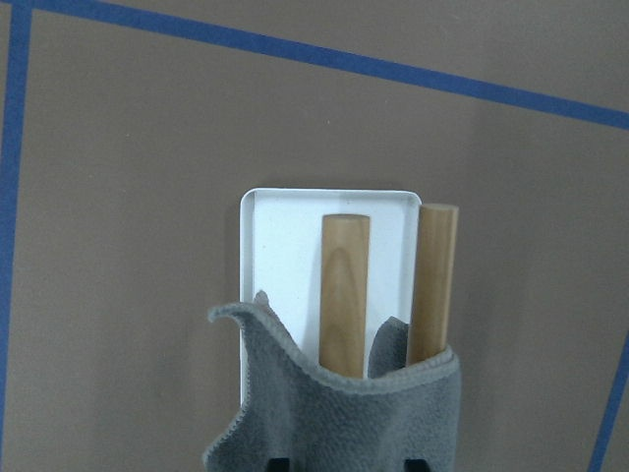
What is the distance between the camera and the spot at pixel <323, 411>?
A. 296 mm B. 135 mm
B
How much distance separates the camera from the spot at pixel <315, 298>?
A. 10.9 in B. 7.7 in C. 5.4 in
A
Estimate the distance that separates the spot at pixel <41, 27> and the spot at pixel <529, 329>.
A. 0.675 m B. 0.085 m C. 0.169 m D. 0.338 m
D
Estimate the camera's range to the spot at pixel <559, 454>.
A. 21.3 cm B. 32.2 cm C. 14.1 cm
B
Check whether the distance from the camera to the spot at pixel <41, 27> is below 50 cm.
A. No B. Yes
B
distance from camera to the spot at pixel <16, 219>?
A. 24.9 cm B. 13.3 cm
A
